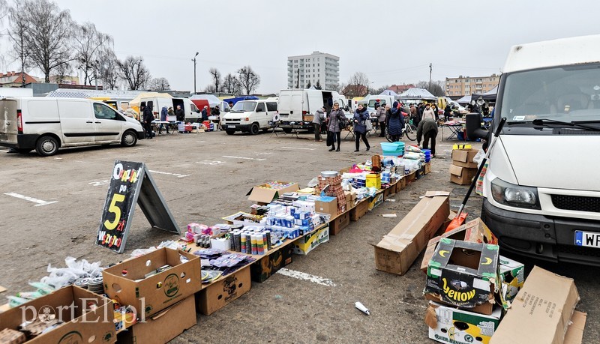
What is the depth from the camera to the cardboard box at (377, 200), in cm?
644.9
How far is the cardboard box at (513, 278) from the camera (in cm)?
323.4
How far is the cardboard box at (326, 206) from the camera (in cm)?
498.4
